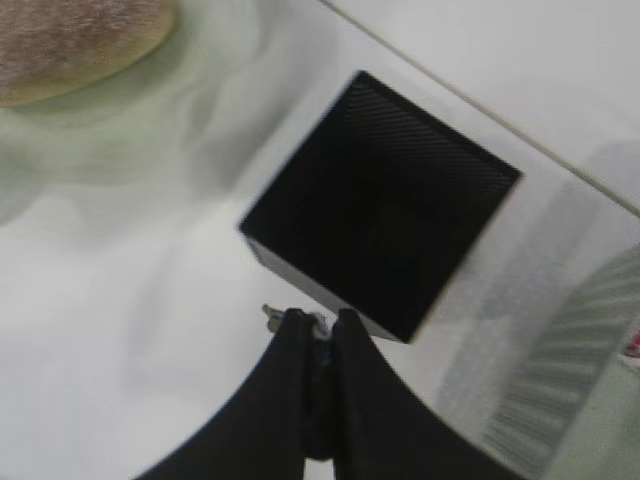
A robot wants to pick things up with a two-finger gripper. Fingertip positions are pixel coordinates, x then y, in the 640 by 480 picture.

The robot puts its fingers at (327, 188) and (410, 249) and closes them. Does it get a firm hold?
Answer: No

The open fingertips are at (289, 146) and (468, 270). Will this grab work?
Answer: Yes

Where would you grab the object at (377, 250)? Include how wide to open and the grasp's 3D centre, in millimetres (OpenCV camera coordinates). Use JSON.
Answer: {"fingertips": [[279, 158], [460, 282]], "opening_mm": 90, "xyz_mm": [19, -1, 202]}

